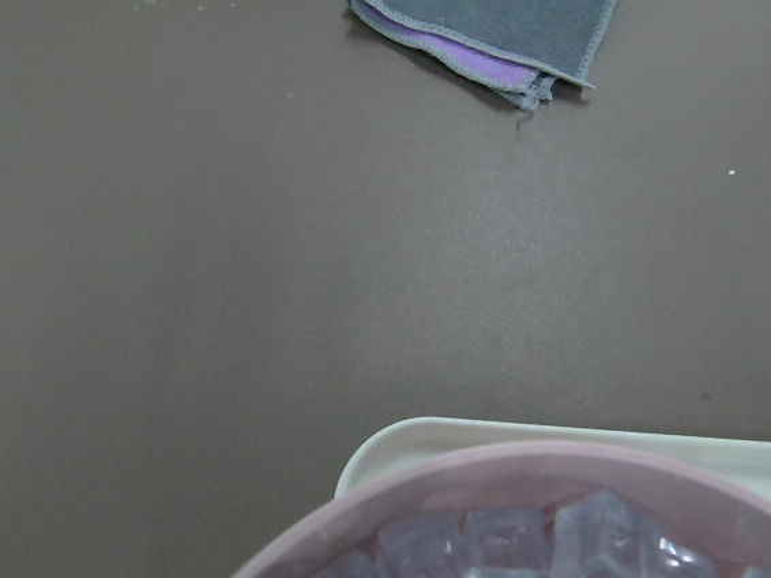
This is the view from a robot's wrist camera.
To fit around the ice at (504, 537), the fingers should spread 2.1 cm.
